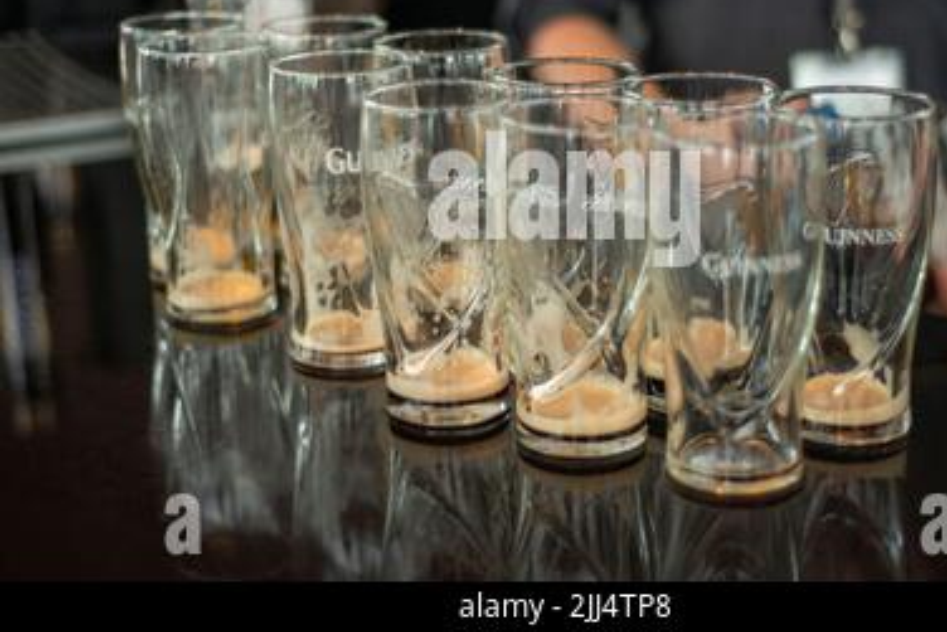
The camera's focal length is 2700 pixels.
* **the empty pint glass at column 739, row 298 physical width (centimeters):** 7
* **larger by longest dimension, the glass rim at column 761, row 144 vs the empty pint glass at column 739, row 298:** empty pint glass
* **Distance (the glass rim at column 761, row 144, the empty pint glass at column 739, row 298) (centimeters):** 8
